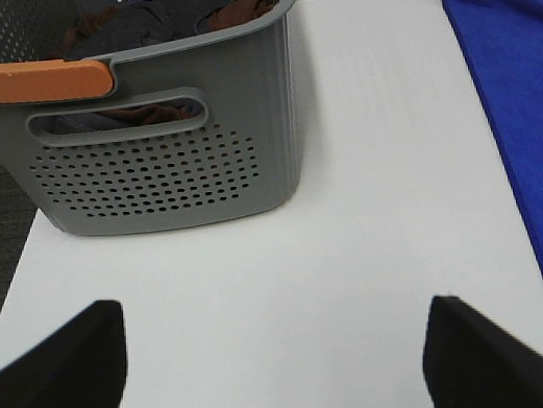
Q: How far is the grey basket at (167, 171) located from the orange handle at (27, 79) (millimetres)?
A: Looks like 118 mm.
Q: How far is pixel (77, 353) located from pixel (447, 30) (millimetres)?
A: Looks like 613 mm.
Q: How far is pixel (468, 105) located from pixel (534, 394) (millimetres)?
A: Looks like 490 mm.
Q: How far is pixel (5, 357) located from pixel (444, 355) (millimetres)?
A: Looks like 391 mm.
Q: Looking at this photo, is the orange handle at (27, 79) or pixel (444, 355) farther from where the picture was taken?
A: The orange handle at (27, 79) is further away.
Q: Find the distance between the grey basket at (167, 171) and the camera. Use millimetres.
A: I'd estimate 394 mm.
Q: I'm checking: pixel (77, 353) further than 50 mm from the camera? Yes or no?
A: Yes.
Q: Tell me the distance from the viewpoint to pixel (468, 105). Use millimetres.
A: It's 523 mm away.
